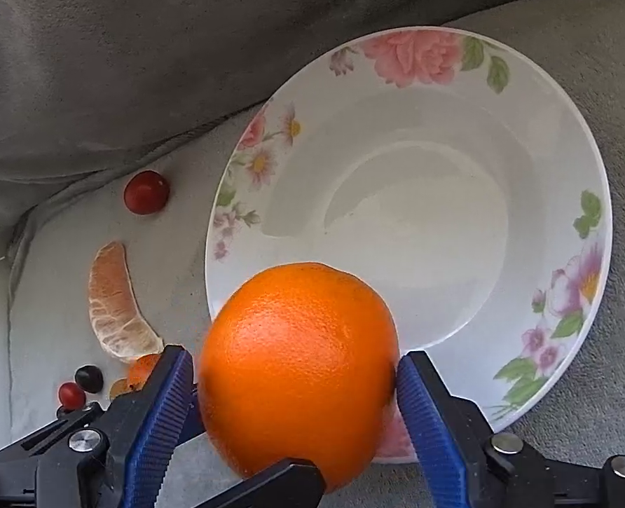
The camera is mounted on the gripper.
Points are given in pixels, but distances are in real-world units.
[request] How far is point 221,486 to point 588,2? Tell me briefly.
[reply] Just about 319 mm.
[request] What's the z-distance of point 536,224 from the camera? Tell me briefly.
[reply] It's about 142 mm away.
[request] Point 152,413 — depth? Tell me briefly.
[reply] Roughly 87 mm from the viewpoint.
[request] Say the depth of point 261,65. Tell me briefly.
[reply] Estimated at 226 mm.
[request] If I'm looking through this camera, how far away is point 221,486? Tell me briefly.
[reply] The depth is 218 mm.
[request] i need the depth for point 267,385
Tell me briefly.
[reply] Looks like 106 mm.
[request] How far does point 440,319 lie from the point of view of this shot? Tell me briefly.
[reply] Somewhere near 167 mm.
